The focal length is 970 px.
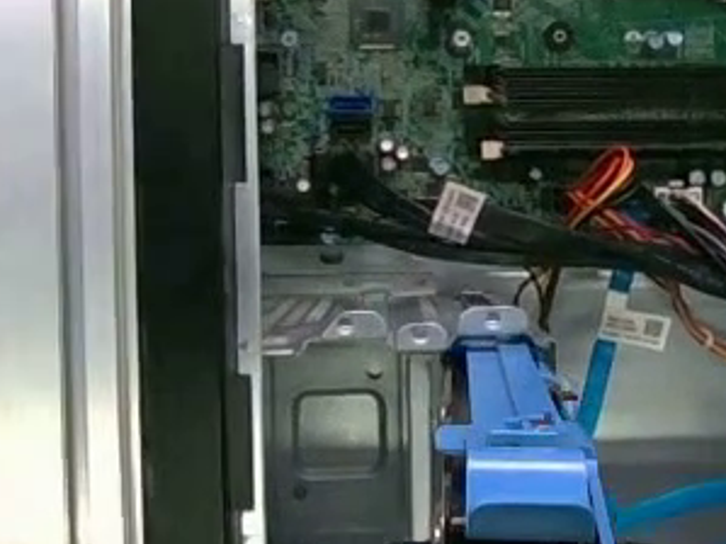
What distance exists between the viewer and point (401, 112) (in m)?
0.372

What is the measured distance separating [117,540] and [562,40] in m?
0.268

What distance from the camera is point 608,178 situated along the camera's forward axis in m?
0.309

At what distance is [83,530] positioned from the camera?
16.04 inches

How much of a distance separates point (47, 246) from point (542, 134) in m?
0.202

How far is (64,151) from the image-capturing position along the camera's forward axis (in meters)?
0.396

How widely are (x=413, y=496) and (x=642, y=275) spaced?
0.134 metres

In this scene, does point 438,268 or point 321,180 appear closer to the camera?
point 321,180

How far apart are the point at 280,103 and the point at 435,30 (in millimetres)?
66

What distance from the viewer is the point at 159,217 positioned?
22.0cm

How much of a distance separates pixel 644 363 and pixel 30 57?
0.278 metres

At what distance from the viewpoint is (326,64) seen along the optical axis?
14.58 inches

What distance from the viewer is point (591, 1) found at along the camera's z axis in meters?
0.368

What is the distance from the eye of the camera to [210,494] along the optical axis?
0.224 metres

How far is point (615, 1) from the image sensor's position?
36.8 cm

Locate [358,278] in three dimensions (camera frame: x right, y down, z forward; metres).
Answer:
(-0.001, 0.002, 0.389)

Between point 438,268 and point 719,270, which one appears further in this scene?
point 438,268

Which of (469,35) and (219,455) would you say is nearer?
(219,455)

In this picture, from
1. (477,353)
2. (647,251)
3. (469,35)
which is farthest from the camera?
(469,35)

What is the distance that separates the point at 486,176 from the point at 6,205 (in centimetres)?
19.2

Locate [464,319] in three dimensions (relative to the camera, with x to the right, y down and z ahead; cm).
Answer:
(2.5, 1.1, 23.6)

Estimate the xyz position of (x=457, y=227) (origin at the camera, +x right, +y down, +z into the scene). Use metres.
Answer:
(0.030, -0.014, 0.304)

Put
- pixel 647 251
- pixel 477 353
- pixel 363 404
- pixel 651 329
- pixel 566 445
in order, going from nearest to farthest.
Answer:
pixel 566 445 → pixel 477 353 → pixel 647 251 → pixel 651 329 → pixel 363 404
